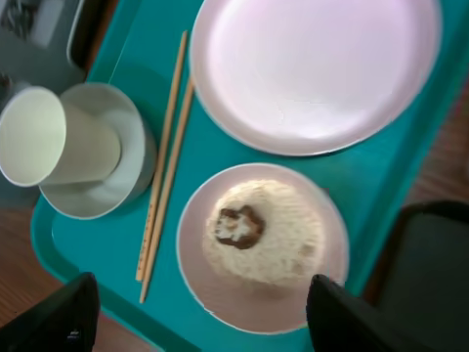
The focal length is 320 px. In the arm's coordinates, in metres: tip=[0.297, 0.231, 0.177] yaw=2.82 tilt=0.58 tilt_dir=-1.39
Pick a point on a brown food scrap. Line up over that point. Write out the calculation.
Brown food scrap: pixel (239, 225)
Spot straight below the gripper: (262, 235)
Gap right in the picture ≈ -0.016 m
Gap up in the picture ≈ 0.007 m
Picture right, in the arm's axes = (cos(yaw), sin(yaw)) = (cos(2.82), sin(2.82)) = (-0.949, 0.316)
Picture up, in the arm's axes = (-sin(yaw), cos(yaw)) = (-0.316, -0.949)
Move = gap right × picture right + gap up × picture up = -0.016 × (-0.949, 0.316) + 0.007 × (-0.316, -0.949) = (0.013, -0.012) m
New position = tip + move = (0.297, 0.231) + (0.013, -0.012) = (0.310, 0.219) m
Length of the move = √(0.013² + (-0.012)²) = 0.018 m
Lined up before the move (within 0.02 m)? 0.018 < 0.02, so yes
